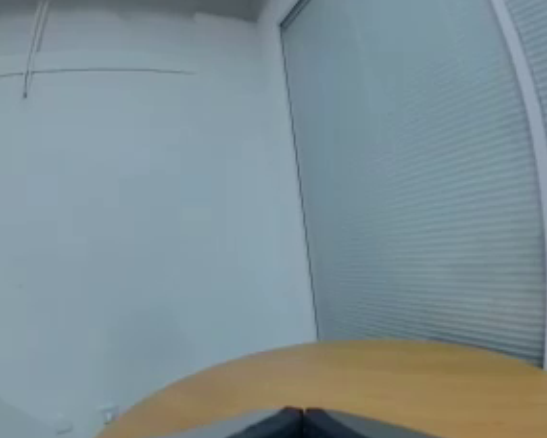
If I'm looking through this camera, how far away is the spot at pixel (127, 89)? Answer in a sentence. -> It's roughly 1.50 m from the lens.
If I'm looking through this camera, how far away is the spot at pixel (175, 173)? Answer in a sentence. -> It's roughly 1.53 m from the lens.
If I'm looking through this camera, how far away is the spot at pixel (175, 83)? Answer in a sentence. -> It's roughly 1.62 m from the lens.
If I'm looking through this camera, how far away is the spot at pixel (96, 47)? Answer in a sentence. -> It's roughly 1.47 m from the lens.
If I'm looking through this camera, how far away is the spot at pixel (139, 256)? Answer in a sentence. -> It's roughly 1.38 m from the lens.
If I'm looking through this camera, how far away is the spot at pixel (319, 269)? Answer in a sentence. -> It's roughly 1.42 m from the lens.
